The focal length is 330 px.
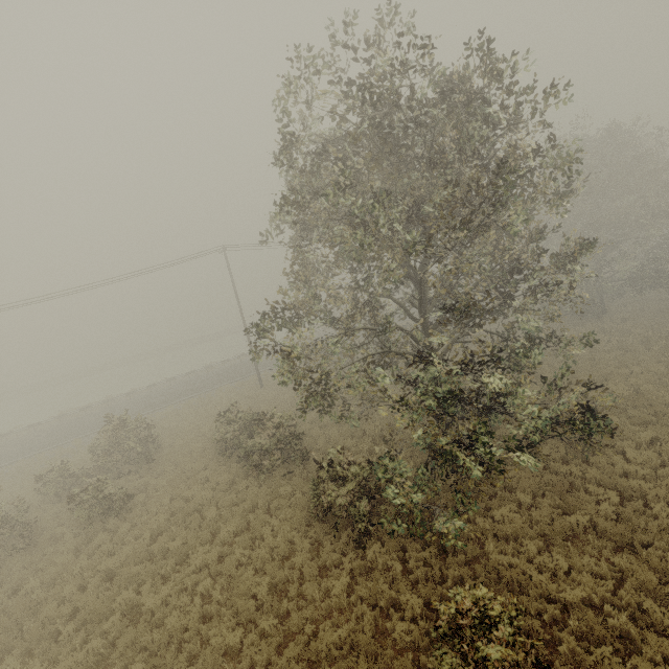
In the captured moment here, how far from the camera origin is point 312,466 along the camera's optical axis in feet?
50.5

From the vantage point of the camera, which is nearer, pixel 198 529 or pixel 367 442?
pixel 198 529

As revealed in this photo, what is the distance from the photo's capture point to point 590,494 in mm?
11109

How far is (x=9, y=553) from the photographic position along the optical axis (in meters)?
14.4

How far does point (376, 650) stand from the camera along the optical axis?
7934mm

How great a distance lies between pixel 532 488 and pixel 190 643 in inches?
448

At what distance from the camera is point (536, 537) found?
9.85 m

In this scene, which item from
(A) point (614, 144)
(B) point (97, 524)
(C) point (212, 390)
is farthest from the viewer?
(C) point (212, 390)

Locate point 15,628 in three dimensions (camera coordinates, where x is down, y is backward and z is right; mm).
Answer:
(9457, -10750, -10263)

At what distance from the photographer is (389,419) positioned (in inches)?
729

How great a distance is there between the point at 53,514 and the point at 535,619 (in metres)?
21.4

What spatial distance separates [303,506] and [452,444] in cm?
691

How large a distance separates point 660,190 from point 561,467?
24.5 metres

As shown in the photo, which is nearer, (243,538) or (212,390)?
(243,538)

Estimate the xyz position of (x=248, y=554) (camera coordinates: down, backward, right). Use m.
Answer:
(7.67, -11.66, -3.01)

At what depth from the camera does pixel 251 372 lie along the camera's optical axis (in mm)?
34312

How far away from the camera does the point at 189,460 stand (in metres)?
18.7

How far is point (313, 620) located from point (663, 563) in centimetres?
883

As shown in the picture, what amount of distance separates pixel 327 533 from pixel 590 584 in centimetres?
747

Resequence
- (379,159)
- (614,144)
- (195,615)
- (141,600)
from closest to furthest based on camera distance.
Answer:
(379,159) < (195,615) < (141,600) < (614,144)

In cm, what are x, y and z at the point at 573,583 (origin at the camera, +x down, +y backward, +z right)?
(621, -833, 595)

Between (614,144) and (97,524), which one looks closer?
(97,524)
